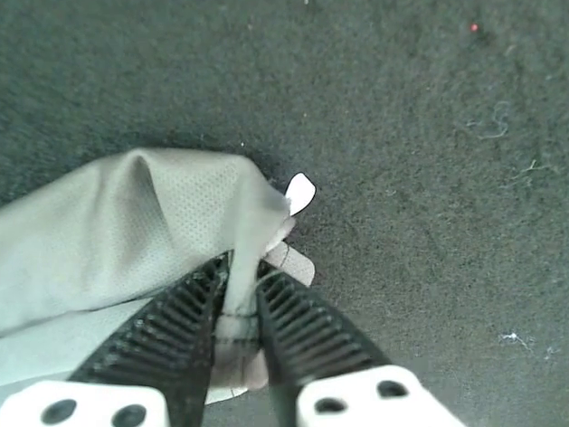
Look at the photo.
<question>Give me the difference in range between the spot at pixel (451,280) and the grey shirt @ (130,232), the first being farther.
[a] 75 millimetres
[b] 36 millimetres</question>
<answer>b</answer>
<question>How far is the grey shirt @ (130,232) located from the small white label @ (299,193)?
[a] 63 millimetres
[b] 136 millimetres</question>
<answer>a</answer>
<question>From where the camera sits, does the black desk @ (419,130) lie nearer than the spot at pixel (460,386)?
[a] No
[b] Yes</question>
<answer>b</answer>
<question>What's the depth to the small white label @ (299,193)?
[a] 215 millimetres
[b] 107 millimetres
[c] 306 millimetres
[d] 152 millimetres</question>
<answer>d</answer>
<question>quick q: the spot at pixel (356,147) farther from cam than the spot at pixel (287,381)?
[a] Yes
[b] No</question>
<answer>a</answer>
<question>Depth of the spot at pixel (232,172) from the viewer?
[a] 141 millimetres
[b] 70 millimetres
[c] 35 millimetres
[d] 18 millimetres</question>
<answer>a</answer>
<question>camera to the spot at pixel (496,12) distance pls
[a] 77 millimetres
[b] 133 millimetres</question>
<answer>b</answer>
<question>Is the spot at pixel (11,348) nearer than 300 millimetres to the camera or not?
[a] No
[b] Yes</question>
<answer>b</answer>
